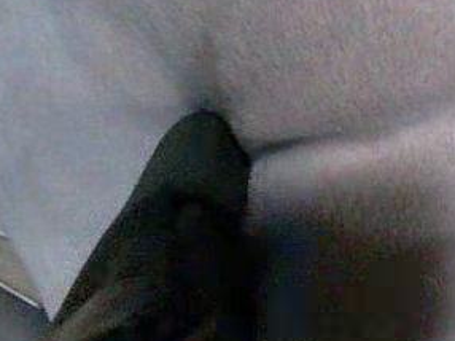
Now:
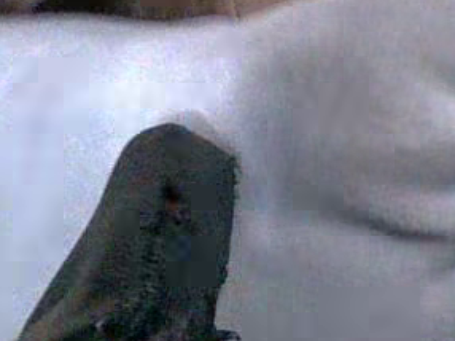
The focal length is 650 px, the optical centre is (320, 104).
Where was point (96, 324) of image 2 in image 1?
on the gripper
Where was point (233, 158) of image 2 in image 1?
moved
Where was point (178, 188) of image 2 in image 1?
on the gripper
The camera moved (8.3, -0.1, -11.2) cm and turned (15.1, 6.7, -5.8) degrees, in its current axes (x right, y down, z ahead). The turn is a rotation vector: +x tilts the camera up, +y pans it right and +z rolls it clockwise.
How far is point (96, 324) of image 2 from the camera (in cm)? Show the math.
In image 1: it moves with the camera, so can't triangulate
Depth: about 6.0 cm
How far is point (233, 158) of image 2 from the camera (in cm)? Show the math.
In image 1: it moved, so can't triangulate
Depth: about 9.7 cm
